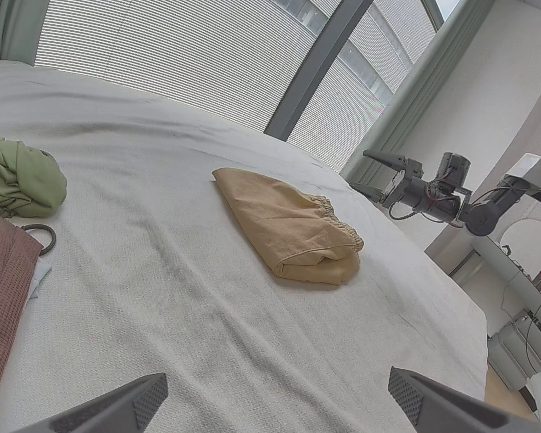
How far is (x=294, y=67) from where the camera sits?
4.522 feet

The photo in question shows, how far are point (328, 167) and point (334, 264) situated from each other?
1.332m

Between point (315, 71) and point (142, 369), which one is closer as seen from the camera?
point (142, 369)

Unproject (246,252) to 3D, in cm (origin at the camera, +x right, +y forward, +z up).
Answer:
(-3.2, 31.6, -4.8)

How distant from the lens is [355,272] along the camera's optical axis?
429 millimetres

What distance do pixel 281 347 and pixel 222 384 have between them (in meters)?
0.076

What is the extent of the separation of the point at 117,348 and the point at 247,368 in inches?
4.25

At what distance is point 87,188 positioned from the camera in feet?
0.850

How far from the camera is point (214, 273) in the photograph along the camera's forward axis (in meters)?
0.254

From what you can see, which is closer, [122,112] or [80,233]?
[80,233]

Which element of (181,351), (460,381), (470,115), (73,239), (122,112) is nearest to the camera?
(181,351)

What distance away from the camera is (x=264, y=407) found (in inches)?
5.97

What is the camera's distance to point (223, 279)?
0.832 ft

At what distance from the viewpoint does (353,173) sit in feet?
6.298

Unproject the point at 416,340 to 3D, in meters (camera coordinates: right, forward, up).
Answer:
(0.261, 0.340, -0.211)

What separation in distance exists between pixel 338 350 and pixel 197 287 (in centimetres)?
17.9

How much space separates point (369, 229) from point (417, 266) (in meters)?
0.220

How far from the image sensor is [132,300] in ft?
0.582

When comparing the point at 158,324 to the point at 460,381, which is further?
the point at 460,381

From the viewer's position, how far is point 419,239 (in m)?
1.833

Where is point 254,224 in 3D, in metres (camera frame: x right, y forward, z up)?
(-0.023, 0.339, -0.011)

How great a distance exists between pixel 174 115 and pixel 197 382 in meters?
0.806

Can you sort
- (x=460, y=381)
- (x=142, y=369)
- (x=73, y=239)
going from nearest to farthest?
(x=142, y=369), (x=73, y=239), (x=460, y=381)
